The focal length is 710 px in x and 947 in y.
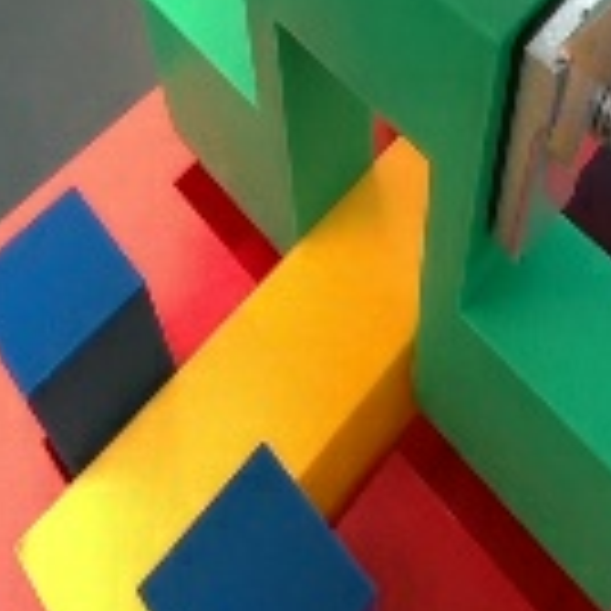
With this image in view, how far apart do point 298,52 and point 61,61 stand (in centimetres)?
23.3

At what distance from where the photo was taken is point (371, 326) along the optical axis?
0.177 m

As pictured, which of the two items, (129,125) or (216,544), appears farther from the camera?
(129,125)

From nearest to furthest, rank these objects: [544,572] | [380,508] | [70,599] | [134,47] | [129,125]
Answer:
1. [70,599]
2. [380,508]
3. [544,572]
4. [129,125]
5. [134,47]

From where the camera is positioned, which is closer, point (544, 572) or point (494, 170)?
point (494, 170)

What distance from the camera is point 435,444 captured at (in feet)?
0.771

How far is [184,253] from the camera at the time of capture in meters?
0.228

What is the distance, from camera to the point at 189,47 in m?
0.184

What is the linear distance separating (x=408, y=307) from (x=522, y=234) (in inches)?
2.14

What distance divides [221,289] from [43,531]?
0.252 feet

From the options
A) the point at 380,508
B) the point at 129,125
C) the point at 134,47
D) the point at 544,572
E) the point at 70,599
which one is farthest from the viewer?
the point at 134,47

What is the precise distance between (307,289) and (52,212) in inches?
2.45

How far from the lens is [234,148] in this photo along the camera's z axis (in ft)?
0.641

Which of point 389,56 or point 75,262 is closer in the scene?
point 389,56

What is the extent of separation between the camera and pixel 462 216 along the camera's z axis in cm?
12.7

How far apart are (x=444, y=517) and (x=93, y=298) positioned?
0.095m

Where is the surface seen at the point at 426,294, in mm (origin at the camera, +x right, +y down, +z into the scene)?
(26, -2, 153)

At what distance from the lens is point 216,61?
17.7 centimetres

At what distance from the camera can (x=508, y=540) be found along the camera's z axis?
0.729ft

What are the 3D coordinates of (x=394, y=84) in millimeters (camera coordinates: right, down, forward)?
(16, -29, 122)

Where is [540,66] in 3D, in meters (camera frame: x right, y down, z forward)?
(0.034, -0.026, 0.099)

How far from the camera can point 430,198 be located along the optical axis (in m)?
0.132

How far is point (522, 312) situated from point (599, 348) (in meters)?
0.016
